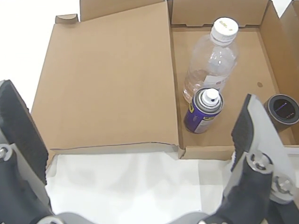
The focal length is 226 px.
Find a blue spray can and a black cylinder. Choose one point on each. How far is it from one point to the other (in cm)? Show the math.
Blue spray can: pixel (204, 109), depth ≈ 31.6 cm
Black cylinder: pixel (283, 112), depth ≈ 35.0 cm
Difference in the image plane ≈ 13.9 cm
Depth difference = 35.0 - 31.6 = 3.4 cm
Total distance = √(difference in the image plane² + depth difference²) = √(13.9² + 3.4²) = 14.3 cm
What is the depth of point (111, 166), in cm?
37.7
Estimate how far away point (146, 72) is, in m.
0.400
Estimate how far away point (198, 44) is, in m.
0.322
